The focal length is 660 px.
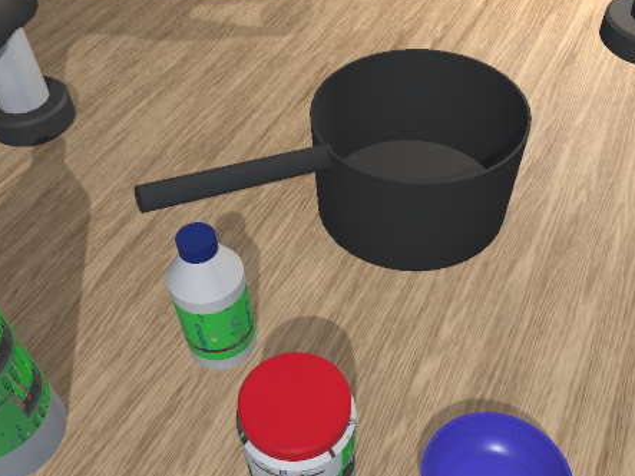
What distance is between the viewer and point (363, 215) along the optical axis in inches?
23.57

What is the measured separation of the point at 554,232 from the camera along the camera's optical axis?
2.167ft

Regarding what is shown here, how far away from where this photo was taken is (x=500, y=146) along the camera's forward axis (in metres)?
0.682

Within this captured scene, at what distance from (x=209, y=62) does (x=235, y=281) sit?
0.472 metres

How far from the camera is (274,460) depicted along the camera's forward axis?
404mm

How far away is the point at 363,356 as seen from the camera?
0.571 m

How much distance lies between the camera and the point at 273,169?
1.834 feet

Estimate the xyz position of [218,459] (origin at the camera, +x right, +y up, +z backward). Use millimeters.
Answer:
(-78, -174, -511)

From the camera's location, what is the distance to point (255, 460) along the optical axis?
413 mm

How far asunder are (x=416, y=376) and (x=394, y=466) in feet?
0.273

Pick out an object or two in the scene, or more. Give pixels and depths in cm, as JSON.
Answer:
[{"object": "jar", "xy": [298, 435], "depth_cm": 39.8}, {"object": "pot", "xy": [396, 138], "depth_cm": 75.8}, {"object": "bottle", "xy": [211, 298], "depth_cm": 49.8}]

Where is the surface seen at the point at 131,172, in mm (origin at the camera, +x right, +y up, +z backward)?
(-208, 73, -747)

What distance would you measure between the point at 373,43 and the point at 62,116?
1.343 ft

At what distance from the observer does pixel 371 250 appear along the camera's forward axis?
62.7cm
